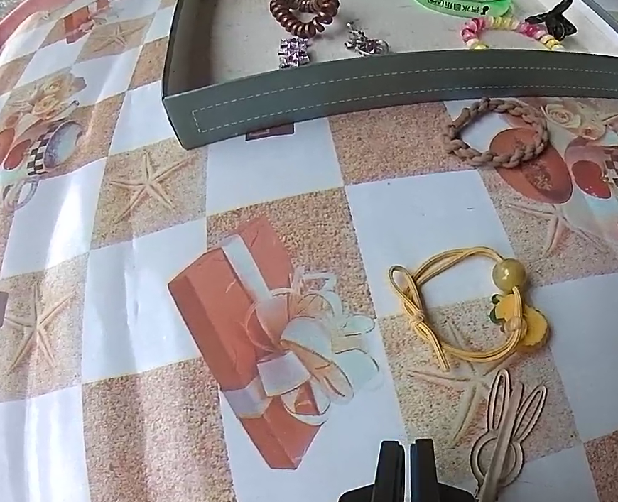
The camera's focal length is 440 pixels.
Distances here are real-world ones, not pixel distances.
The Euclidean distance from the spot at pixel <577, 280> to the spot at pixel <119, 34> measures 566 mm.
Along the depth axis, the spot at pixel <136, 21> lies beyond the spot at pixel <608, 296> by 273 mm.
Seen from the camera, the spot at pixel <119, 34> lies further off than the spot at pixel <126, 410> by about 258 mm.
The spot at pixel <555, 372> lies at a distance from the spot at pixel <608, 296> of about 66 mm.
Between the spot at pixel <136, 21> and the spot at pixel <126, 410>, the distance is 491 mm.
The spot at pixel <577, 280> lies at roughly 226 mm from the camera.
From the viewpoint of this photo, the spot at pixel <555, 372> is 197 mm away.
